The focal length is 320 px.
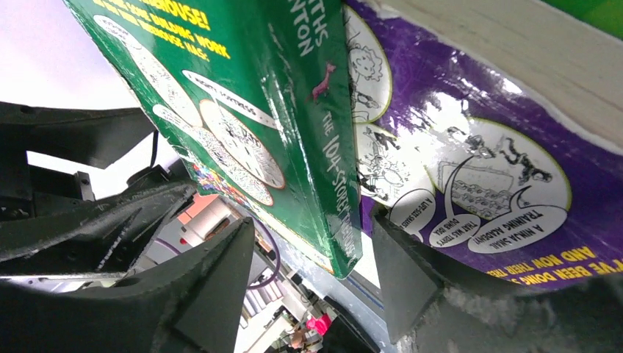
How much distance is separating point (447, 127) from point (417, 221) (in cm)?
5.1

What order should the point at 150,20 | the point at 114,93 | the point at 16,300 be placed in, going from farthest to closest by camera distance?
the point at 114,93, the point at 150,20, the point at 16,300

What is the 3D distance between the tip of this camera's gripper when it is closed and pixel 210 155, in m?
0.07

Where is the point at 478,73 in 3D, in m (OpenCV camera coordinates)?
(0.032, -0.021, 0.062)

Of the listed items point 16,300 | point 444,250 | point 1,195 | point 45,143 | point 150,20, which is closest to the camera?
point 16,300

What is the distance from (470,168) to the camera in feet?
0.27

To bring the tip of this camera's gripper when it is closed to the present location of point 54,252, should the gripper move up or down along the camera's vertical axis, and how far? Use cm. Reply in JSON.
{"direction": "down", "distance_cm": 2.4}

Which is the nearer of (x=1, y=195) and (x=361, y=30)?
(x=361, y=30)

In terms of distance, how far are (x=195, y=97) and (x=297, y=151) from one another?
48mm

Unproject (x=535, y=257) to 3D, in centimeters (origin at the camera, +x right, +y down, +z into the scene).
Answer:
(6.3, 2.2, 8.9)

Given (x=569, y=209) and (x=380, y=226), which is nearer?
(x=569, y=209)

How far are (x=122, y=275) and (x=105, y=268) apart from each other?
1.3 cm

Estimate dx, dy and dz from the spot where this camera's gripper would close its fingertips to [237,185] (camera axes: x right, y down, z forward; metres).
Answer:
(-0.042, -0.015, 0.027)

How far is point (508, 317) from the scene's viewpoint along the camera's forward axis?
48 mm

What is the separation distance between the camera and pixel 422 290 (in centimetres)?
7.6

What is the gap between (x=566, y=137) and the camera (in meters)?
0.06

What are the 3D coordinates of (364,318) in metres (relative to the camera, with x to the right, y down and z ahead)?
(0.088, 0.246, 0.563)

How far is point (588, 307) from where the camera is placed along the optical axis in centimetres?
3.4

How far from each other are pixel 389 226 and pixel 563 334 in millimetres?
82

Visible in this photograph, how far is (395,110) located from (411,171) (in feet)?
0.08

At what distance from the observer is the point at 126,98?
27.50 inches

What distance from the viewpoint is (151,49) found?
110 mm

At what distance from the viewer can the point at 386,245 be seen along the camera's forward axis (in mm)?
114

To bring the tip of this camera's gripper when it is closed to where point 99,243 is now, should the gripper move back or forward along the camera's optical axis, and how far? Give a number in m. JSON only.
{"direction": "forward", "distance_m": 0.048}

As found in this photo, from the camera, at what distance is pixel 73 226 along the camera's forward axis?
170mm

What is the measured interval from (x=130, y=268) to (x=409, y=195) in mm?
198

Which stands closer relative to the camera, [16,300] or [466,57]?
[16,300]
